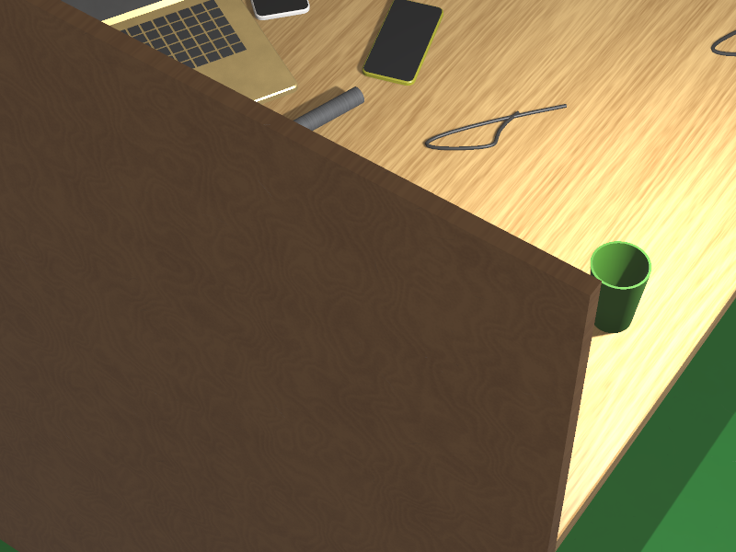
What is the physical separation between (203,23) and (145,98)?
708 millimetres

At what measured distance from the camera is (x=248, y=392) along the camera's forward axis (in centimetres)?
205.7

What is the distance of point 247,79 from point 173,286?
18.75 inches

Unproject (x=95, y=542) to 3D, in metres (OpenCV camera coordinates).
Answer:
(-0.420, 0.411, 2.722)

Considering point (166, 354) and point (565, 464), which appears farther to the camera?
point (166, 354)

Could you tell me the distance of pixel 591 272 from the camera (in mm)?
2067

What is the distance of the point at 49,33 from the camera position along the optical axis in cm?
177.8

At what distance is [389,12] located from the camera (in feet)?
8.071

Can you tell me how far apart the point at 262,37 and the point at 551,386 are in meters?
0.927

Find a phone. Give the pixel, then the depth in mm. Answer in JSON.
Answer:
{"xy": [403, 41], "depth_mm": 2424}

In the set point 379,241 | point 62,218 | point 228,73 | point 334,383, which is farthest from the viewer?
point 228,73

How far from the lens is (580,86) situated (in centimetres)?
238.4

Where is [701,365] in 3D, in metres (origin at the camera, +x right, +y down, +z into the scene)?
(0.608, 0.164, 3.221)

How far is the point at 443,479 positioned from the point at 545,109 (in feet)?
2.092

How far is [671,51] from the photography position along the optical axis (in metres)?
2.425

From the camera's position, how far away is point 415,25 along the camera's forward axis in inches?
96.23

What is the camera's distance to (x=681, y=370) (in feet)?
6.934

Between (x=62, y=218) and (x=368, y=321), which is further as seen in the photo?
(x=62, y=218)
